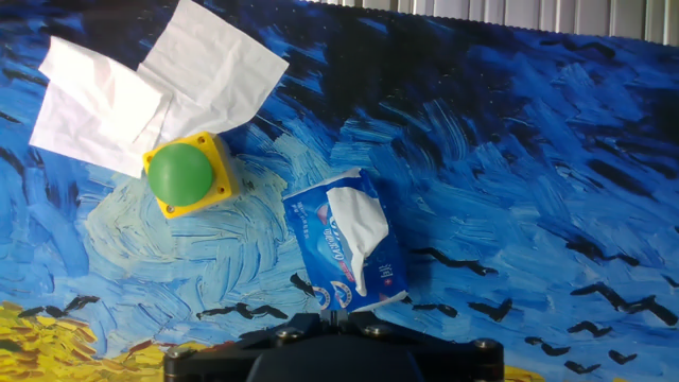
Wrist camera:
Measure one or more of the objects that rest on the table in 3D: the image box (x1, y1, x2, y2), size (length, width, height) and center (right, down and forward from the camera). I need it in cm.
white tissue: [326, 187, 389, 297]; [10.5, 4.8, 8.2]; [2.5, 4.4, 49.1] cm
blue tissue pack: [283, 169, 407, 312]; [13.9, 9.6, 6.9]; [0.8, 5.5, 49.8] cm

